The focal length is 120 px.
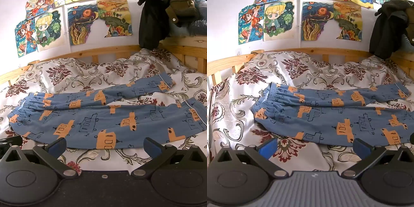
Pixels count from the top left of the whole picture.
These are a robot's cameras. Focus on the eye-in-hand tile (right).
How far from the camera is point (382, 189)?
0.125 feet

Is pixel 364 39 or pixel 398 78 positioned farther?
pixel 364 39

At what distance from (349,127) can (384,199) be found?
10.59 inches

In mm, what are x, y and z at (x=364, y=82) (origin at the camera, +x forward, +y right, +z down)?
(613, 300, -123)

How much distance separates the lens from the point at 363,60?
0.787 meters

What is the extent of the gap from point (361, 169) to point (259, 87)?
0.408 m

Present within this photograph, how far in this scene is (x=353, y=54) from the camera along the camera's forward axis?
0.862m

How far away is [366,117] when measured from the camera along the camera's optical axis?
33.0 cm

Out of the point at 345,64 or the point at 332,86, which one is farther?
the point at 345,64

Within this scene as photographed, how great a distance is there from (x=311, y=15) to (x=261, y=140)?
3.149 ft

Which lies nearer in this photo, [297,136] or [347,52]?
[297,136]

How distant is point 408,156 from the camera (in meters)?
0.057

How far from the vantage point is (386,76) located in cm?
57.3

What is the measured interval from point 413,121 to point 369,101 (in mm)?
190

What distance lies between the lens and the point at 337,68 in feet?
2.273

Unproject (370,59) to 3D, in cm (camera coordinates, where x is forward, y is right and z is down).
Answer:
(77.7, 45.0, -34.4)

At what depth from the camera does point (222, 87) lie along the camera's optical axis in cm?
31.4
